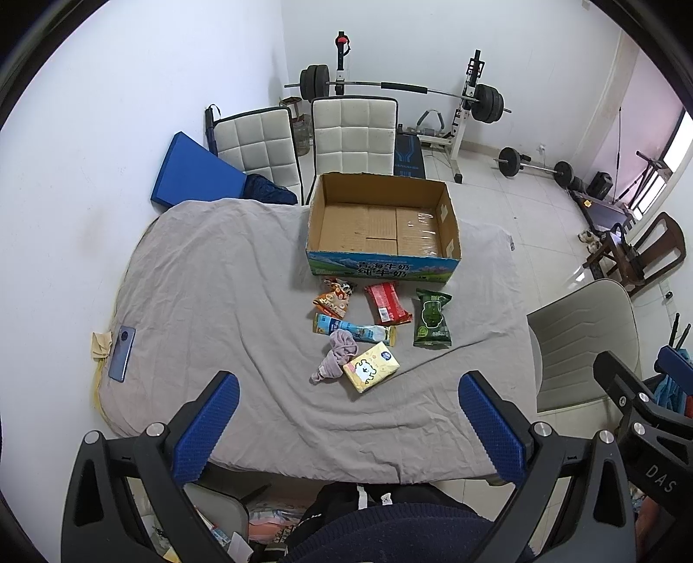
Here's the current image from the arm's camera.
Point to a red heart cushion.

no red heart cushion in this image

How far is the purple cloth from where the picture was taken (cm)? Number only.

49.8

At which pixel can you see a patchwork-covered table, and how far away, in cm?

not visible

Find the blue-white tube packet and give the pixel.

[353, 329]

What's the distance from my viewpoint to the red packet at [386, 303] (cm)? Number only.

56.3

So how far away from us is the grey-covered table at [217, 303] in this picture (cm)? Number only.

57.9

